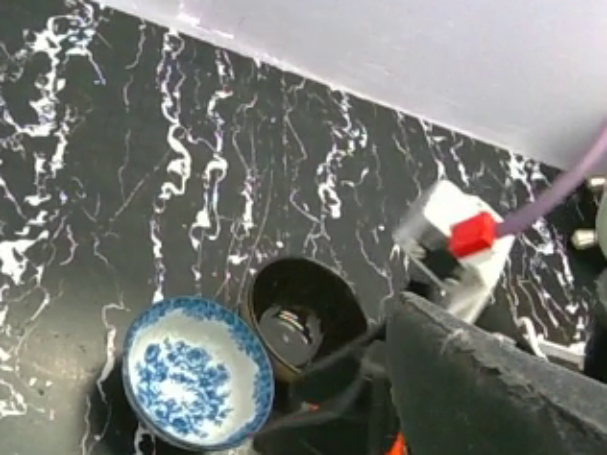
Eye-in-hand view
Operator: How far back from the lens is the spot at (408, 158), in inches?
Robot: That's 35.6in.
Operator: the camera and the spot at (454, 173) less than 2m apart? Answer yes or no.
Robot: yes
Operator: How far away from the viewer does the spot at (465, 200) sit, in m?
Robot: The camera is 0.369m from the spot at (465, 200).
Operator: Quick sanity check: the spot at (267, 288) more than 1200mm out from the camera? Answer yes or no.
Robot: no
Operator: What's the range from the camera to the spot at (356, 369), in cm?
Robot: I'd say 44.6cm.
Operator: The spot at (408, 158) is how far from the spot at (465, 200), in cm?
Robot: About 54.2cm, straight-line.
